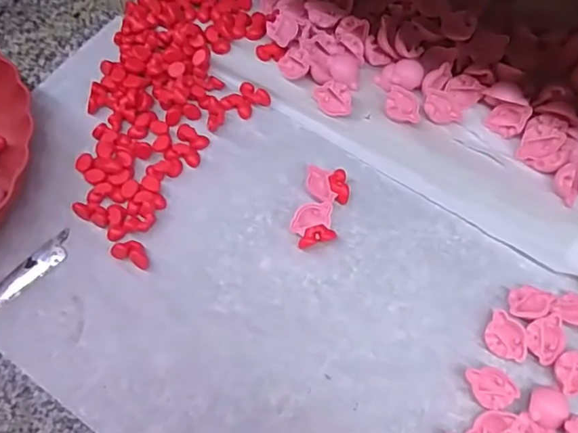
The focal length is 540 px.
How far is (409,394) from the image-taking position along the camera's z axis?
0.40 metres

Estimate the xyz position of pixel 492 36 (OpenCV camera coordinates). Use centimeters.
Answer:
(18.0, -15.9, 48.0)

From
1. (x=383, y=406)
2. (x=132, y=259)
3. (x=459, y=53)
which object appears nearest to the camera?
(x=383, y=406)

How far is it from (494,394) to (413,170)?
188 mm

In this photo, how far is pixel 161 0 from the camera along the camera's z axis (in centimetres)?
51.6

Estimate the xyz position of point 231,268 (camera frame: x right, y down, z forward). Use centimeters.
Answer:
(-4.6, 4.2, 43.6)

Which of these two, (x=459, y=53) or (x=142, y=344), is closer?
(x=142, y=344)

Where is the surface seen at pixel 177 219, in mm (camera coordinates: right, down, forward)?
(-94, 3, 454)

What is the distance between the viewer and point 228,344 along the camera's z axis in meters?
0.41

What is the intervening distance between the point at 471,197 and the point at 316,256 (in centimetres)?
13.7

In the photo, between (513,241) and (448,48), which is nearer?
(513,241)

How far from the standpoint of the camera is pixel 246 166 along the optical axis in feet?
1.56

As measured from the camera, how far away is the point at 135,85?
486mm

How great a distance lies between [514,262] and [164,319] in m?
0.28

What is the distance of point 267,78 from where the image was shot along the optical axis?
0.51 meters

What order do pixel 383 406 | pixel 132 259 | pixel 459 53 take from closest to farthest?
pixel 383 406 < pixel 132 259 < pixel 459 53

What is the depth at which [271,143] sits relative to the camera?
19.12 inches

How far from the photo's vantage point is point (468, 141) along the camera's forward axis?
47.0 cm

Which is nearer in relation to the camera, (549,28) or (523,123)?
(523,123)

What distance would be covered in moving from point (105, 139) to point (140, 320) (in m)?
0.17

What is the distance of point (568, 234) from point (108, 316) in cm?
36.7

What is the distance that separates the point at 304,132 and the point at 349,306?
16.5 centimetres

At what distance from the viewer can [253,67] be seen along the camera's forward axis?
50.9cm
